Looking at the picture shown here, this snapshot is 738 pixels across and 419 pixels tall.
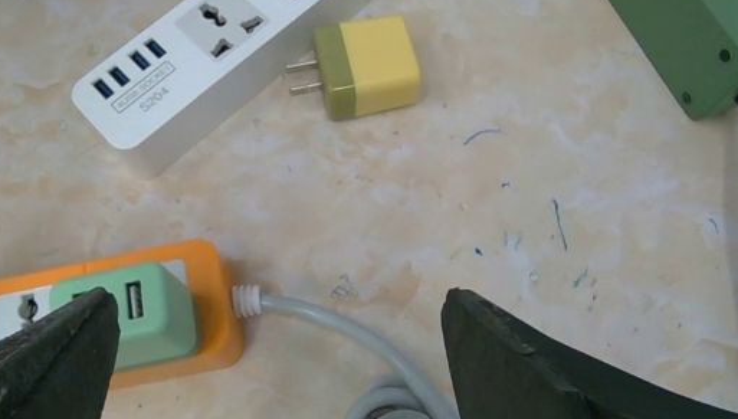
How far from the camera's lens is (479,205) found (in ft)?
0.955

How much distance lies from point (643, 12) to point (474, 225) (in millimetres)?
135

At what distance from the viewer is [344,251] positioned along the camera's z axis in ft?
0.924

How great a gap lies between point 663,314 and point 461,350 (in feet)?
0.558

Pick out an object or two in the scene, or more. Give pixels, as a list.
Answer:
- green plug (123, 314)

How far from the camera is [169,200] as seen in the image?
0.289 m

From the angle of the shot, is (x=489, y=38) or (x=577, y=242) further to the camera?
(x=489, y=38)

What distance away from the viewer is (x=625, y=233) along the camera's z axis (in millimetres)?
287

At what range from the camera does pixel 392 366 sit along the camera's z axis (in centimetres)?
26.0

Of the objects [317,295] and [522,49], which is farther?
[522,49]

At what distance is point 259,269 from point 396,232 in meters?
0.064

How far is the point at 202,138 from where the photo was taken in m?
0.302

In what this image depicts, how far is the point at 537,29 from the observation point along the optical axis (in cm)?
32.9

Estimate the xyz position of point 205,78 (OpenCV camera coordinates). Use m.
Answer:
(-0.076, -0.060, 0.280)

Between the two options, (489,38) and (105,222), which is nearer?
(105,222)

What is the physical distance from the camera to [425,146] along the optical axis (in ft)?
0.992

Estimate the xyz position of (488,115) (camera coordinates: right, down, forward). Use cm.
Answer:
(5.7, -4.5, 30.9)

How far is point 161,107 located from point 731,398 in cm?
26.6
